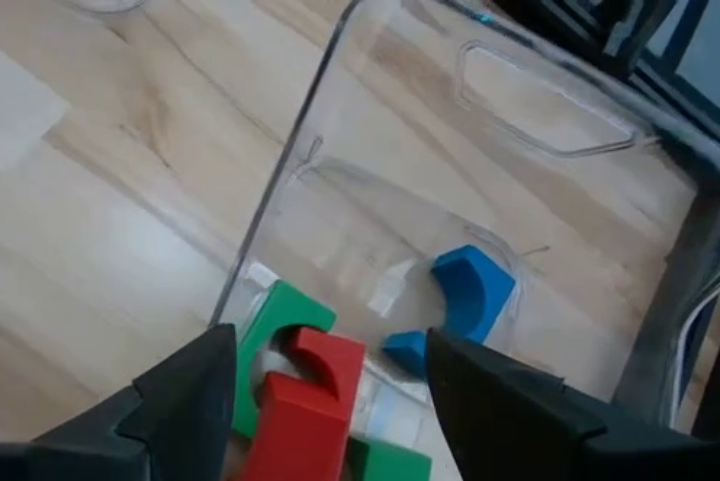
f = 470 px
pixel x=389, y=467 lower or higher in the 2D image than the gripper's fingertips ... lower
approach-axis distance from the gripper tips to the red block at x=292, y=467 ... 0.041 m
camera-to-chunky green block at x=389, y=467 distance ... 0.191 m
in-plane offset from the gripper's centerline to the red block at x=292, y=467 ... left: 0.011 m / down: 0.076 m
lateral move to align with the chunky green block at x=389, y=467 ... right: 0.028 m
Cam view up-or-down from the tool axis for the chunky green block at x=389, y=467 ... down
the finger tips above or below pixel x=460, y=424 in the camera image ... above
